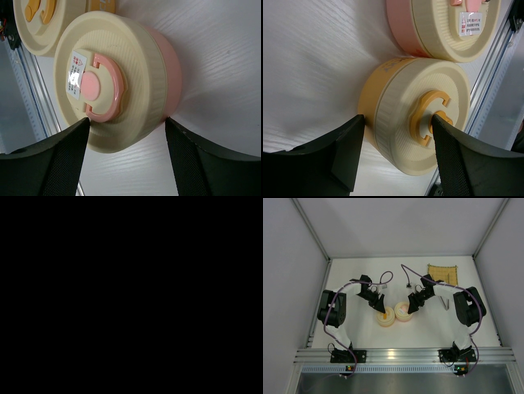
**Verify: the spot at <332, 116> has smaller depth from the camera than the yellow lunch box near <398, 106>.**
No.

**Say which is nearer to the lens: the spot at <321, 94> or the spot at <473, 95>.**
The closer one is the spot at <321, 94>.

**Depth to the spot at <455, 77>, please.**
That's 16.0 cm.

**How far do you reckon the spot at <321, 94> is from the yellow lunch box near <398, 106>?**
Roughly 7.2 cm in a straight line.

**Report the depth value at the spot at <455, 57>.**
15.1 cm, roughly.

